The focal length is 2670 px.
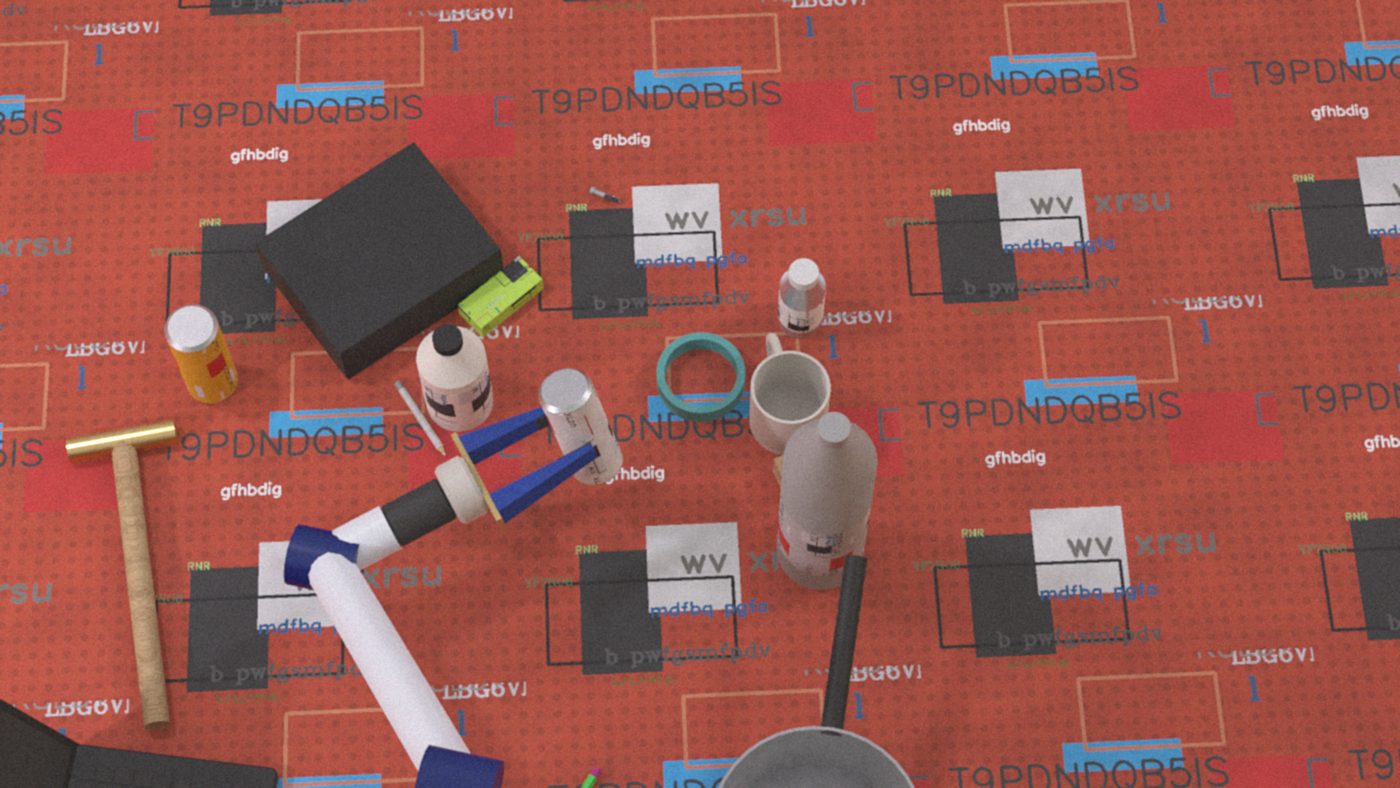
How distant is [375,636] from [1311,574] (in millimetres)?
950

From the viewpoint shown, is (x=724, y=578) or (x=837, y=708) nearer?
(x=837, y=708)

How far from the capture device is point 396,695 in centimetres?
237.3

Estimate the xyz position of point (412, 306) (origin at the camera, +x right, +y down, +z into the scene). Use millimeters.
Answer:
(-296, -90, 2748)

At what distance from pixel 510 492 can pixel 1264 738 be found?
778mm

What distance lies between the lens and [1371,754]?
8.597ft

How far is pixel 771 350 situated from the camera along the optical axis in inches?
108.67

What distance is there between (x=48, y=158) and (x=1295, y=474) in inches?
53.82

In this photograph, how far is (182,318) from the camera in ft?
8.75

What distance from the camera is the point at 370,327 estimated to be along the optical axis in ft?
8.98

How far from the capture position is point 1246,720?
2.63 m

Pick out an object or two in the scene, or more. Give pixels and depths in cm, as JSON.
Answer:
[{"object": "can", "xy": [201, 353], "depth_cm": 266.3}, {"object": "box", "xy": [501, 296], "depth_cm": 279.9}]

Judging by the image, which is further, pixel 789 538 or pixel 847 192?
pixel 847 192

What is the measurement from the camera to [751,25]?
296.2 cm

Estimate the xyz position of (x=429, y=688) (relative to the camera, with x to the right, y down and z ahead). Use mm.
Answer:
(-242, 263, 2389)

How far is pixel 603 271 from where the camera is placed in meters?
2.84

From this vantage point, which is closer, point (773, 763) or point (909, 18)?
point (773, 763)

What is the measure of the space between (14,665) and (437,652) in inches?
16.55
